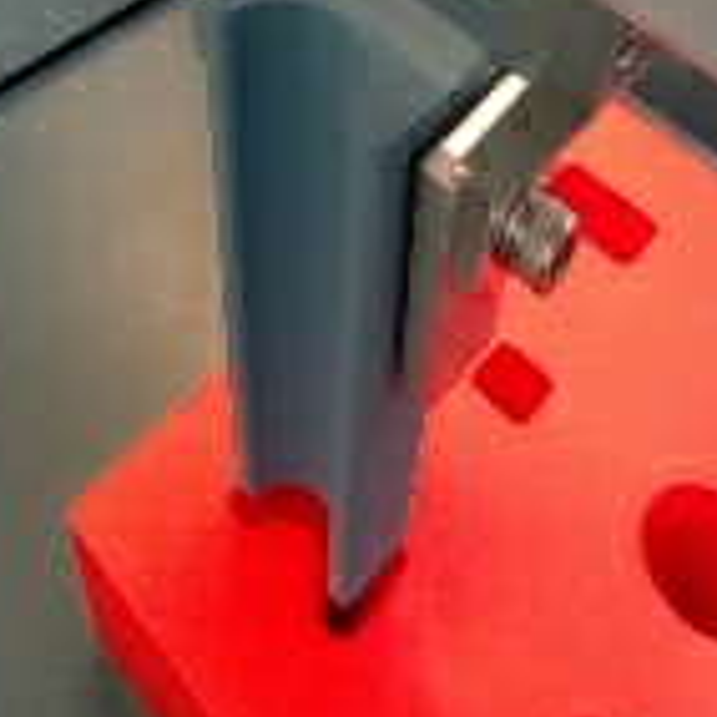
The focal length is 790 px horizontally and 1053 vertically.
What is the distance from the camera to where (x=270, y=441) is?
174 millimetres

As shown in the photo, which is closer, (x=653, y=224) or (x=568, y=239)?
(x=568, y=239)

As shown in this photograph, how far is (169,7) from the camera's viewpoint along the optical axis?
397mm

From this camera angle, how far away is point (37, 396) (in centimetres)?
27.0

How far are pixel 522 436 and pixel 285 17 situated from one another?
4.96 inches

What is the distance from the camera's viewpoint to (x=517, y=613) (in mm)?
192

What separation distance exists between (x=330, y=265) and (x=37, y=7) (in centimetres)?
28.4

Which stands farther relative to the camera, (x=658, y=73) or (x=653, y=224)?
(x=658, y=73)

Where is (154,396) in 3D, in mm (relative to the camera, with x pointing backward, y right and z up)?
(-275, -73, -10)

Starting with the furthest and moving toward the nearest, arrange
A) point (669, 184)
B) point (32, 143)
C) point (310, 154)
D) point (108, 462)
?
point (32, 143) → point (669, 184) → point (108, 462) → point (310, 154)

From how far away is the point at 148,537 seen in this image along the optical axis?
191mm

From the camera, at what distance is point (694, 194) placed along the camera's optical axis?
282mm

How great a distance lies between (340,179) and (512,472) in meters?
0.104

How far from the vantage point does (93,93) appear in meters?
0.357

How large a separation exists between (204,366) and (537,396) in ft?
0.394

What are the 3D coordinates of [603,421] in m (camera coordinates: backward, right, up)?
(-0.226, 0.069, -0.014)

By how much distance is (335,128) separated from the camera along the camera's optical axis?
127 mm

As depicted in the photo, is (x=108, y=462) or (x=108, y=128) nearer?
(x=108, y=462)

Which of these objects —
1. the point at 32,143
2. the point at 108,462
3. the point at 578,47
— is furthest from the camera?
the point at 32,143

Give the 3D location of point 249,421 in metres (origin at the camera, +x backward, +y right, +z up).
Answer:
(-0.169, -0.024, -0.010)

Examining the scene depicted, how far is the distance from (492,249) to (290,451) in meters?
0.077

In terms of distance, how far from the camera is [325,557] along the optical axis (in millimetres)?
194
